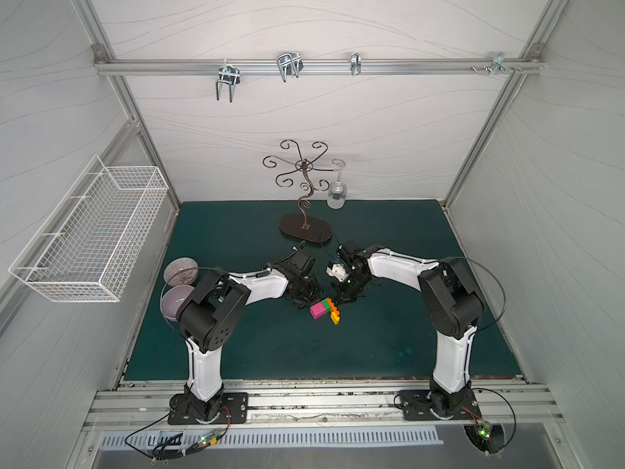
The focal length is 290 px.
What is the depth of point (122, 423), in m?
0.732
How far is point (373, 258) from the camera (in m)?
0.700
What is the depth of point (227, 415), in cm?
73.6
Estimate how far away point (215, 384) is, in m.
0.633
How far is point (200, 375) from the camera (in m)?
0.579
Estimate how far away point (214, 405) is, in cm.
65.0
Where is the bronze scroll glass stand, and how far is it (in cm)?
(299, 226), 112.9 cm
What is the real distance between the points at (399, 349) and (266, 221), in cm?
65.4
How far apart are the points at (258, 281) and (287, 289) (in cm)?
14.5
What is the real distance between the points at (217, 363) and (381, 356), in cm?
48.1
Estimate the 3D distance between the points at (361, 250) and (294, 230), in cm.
38.4
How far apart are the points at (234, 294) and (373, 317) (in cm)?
54.1
